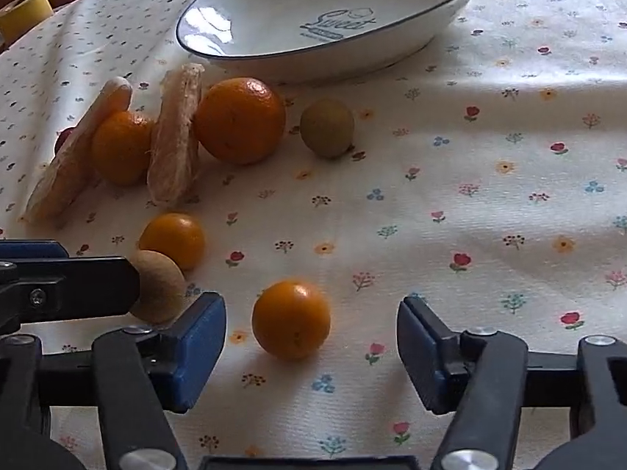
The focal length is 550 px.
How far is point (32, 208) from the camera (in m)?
0.256
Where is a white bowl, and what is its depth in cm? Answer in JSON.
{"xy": [349, 1], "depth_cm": 37.6}
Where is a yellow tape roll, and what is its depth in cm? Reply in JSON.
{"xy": [26, 12], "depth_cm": 61.8}
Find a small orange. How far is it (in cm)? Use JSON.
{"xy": [239, 121], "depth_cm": 24.6}
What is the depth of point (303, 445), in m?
0.146
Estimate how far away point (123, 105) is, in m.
0.280
